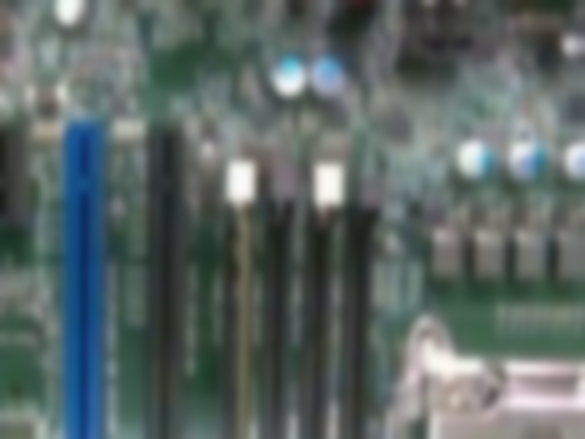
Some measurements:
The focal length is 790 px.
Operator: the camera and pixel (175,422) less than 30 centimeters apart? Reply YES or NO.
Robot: YES.
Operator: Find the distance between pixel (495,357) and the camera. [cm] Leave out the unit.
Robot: 21.1
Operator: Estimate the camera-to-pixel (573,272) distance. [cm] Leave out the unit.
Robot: 20.6
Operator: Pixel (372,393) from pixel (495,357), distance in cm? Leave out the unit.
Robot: 3.3
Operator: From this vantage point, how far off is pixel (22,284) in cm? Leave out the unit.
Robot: 19.9
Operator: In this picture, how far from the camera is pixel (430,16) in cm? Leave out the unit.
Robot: 19.9
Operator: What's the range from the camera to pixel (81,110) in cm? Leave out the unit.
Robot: 19.8
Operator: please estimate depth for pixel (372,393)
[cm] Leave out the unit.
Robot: 20.8
